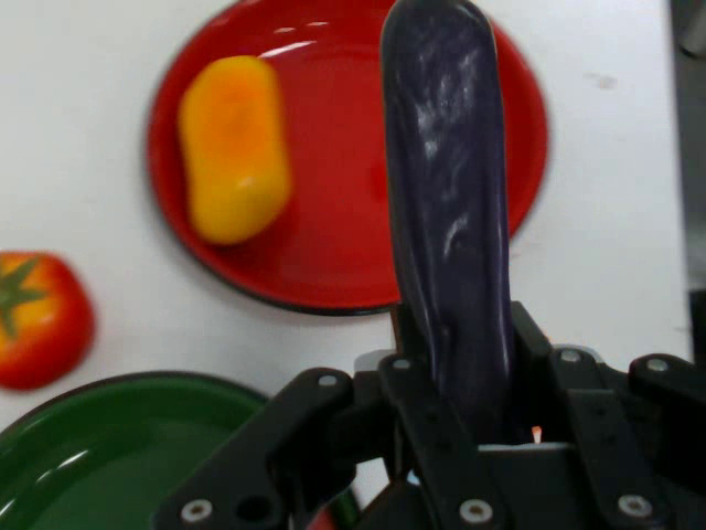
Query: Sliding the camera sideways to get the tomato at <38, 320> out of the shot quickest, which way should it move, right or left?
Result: right
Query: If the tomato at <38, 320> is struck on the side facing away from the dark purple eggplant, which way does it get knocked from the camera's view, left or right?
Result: right
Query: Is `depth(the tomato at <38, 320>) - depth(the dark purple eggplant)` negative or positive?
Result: positive
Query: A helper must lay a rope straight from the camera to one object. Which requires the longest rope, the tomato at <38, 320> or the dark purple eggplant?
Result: the tomato
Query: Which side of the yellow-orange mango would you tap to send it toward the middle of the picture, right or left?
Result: left
